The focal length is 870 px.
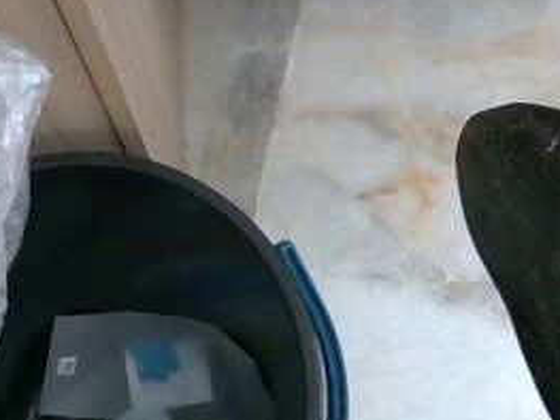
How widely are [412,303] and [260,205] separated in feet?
0.527

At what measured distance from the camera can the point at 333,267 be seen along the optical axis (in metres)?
0.796

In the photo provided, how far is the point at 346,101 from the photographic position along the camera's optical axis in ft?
2.793

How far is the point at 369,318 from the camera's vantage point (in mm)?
778

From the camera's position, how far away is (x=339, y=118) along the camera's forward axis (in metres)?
0.846

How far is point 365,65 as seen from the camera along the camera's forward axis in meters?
0.862

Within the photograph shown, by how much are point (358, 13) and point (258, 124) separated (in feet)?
0.506

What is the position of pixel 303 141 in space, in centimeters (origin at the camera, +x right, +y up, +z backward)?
(2.0, 6.6, -83.9)

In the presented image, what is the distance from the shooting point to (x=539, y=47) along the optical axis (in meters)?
0.862

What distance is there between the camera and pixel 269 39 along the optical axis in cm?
87.4

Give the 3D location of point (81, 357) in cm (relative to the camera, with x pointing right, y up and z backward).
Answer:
(-16.6, -12.3, -70.9)

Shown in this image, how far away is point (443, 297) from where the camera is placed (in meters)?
0.783

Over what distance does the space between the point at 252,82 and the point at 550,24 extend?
0.288m

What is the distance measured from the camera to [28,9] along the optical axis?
1.511ft

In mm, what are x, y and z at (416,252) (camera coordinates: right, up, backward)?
(117, -37, -799)
